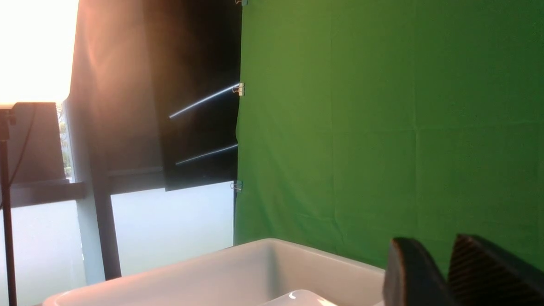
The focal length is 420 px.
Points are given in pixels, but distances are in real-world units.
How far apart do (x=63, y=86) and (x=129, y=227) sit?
2.998ft

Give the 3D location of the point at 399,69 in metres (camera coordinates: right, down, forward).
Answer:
(0.228, -0.150, 0.750)

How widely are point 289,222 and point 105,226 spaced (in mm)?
969

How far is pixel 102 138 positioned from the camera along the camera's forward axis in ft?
5.120

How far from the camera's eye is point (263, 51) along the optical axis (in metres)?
1.013

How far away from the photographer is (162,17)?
4.573 ft

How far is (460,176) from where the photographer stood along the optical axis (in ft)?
2.227

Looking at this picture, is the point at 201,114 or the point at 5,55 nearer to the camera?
the point at 5,55

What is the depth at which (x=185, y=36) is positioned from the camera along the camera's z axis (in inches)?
53.96

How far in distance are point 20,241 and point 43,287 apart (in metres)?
0.203

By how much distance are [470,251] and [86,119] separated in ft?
5.279

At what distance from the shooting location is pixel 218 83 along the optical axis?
132.8 centimetres

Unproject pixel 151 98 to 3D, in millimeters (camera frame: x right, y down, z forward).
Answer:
(-412, -186, 1455)

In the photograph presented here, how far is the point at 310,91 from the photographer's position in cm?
90.9

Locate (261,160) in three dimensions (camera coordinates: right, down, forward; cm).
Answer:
(-2.6, 1.8, 103.3)

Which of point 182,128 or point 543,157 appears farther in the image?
point 182,128

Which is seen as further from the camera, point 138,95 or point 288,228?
point 138,95

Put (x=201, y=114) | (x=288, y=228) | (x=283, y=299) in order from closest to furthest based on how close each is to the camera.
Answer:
(x=283, y=299) → (x=288, y=228) → (x=201, y=114)

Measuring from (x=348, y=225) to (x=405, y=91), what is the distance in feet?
0.963

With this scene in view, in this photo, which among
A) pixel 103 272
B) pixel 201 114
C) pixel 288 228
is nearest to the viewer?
pixel 288 228

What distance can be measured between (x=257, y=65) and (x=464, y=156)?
547 mm

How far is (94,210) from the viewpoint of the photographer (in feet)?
5.370

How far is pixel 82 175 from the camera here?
5.440 feet
